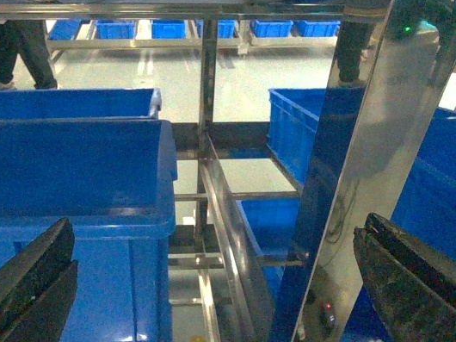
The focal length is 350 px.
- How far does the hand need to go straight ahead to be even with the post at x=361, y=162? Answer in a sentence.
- The axial distance from the jaws to the post at x=361, y=162 is 7.0 cm.
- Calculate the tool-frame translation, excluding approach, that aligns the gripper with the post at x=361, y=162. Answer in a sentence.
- The in-plane displacement from the gripper axis to the post at x=361, y=162 amounts to 7.8 cm right and 2.7 cm down.
